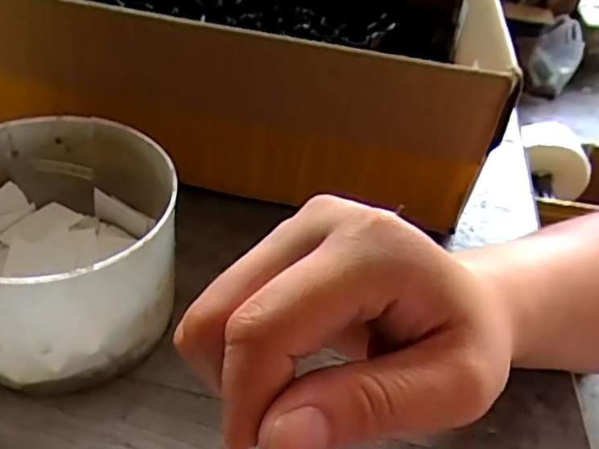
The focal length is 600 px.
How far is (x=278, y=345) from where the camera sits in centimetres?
14.3

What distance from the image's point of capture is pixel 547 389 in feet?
1.014

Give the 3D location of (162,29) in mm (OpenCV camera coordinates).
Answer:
(-77, -110, 332)

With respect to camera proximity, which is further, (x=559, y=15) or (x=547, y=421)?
(x=559, y=15)

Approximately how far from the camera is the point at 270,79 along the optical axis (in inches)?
13.24

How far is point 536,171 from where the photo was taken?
118.6 cm

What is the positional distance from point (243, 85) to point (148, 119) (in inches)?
2.77

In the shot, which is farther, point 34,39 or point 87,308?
point 34,39

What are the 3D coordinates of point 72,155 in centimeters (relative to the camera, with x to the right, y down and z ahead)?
(-12.2, -3.7, 31.4)

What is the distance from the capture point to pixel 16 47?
0.356 metres

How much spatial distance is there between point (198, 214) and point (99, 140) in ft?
0.285

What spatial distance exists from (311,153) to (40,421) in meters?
0.203

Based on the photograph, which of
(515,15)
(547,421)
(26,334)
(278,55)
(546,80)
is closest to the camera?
(26,334)

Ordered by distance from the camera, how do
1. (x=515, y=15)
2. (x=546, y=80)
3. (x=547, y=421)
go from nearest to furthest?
(x=547, y=421), (x=515, y=15), (x=546, y=80)

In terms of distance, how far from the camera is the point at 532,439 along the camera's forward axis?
0.949ft

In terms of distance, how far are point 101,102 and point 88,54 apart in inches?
1.27

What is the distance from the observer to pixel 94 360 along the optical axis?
0.267 metres

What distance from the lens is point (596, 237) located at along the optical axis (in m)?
0.304

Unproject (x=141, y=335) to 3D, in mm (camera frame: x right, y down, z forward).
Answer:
(-74, 52, 277)

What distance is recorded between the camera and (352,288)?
0.149 meters

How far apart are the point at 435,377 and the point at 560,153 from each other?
1.171 m

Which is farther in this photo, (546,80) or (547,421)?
(546,80)
